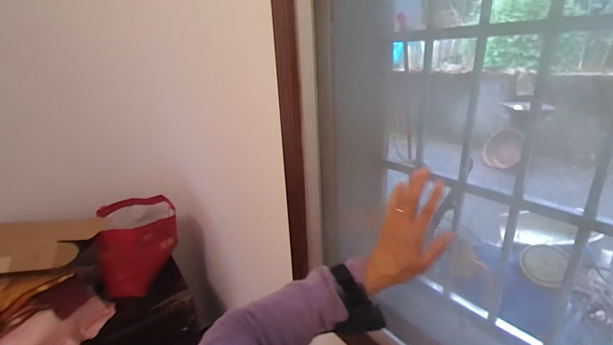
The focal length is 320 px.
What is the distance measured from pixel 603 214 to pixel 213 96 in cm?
152.5

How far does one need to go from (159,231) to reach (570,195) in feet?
4.238

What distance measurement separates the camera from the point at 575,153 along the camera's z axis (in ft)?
1.700

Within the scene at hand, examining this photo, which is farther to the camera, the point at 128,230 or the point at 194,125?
the point at 194,125

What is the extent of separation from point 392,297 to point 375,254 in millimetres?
380

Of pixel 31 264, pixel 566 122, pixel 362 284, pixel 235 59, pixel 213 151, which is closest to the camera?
pixel 362 284

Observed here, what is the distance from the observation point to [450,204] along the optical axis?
31.99 inches

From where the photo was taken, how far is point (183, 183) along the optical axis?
1709 millimetres

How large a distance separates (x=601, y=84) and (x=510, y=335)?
1.716ft

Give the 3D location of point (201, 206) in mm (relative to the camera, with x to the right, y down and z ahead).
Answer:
(-596, 191, 1844)

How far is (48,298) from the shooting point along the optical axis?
103.3cm

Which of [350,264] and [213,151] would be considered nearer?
[350,264]

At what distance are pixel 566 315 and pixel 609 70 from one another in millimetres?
950

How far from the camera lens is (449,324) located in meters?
0.732

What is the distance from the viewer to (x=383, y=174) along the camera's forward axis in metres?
0.810

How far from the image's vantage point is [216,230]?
1944 mm

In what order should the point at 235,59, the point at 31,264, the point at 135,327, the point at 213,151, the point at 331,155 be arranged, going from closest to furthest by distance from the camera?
the point at 331,155 < the point at 31,264 < the point at 135,327 < the point at 235,59 < the point at 213,151

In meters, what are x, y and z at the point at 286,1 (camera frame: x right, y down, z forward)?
(-0.037, -0.312, 0.591)

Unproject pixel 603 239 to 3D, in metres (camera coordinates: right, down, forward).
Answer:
(1.342, 0.304, 1.460)

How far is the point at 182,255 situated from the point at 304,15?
161.4 cm

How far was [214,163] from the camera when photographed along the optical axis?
5.969 ft

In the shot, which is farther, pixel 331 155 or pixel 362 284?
pixel 331 155

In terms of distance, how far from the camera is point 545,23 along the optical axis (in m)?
0.508
